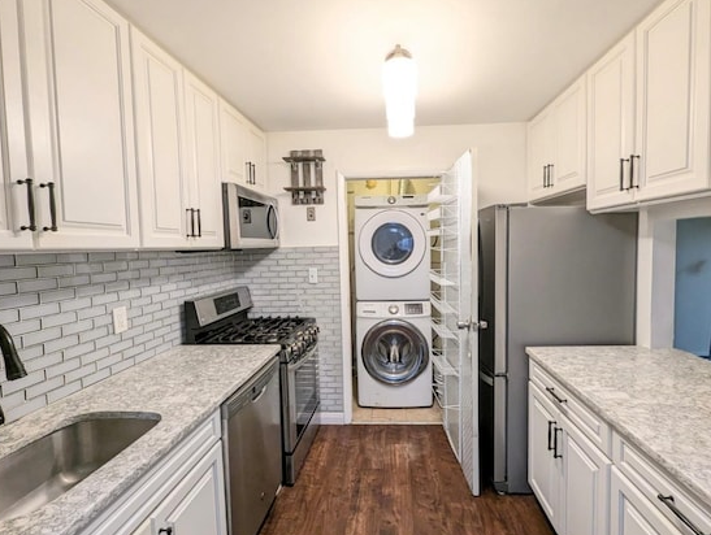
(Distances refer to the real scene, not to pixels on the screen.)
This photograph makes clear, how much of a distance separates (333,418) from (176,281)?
1708 mm

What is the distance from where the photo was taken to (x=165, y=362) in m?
2.02

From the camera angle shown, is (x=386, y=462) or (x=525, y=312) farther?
(x=386, y=462)

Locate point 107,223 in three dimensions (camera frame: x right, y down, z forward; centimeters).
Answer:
(-87, -15, 145)

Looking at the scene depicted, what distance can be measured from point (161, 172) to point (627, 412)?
2.04m

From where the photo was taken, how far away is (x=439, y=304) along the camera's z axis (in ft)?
9.97

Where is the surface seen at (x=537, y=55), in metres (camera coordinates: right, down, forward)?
(0.89, -1.03, 1.87)

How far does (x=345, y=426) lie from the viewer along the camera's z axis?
10.7ft

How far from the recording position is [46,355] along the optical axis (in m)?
1.53

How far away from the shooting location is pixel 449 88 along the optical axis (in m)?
2.29

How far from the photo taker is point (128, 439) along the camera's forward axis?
1.42 metres

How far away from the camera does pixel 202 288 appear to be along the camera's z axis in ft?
8.77

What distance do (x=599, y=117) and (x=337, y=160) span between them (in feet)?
6.09

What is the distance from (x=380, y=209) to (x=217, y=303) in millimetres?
1572

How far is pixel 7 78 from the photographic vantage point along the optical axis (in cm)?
109

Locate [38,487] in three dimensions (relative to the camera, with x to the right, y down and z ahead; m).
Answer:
(-0.97, 0.67, 1.28)

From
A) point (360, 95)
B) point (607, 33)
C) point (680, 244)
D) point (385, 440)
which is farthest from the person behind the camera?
point (385, 440)

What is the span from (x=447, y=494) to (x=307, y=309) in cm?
164

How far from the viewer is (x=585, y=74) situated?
6.64 ft

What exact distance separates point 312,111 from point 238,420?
1.96m

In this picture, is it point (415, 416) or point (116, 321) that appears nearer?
point (116, 321)

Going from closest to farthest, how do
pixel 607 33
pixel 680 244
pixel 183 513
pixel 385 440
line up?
pixel 183 513, pixel 607 33, pixel 680 244, pixel 385 440

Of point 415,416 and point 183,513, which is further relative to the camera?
point 415,416
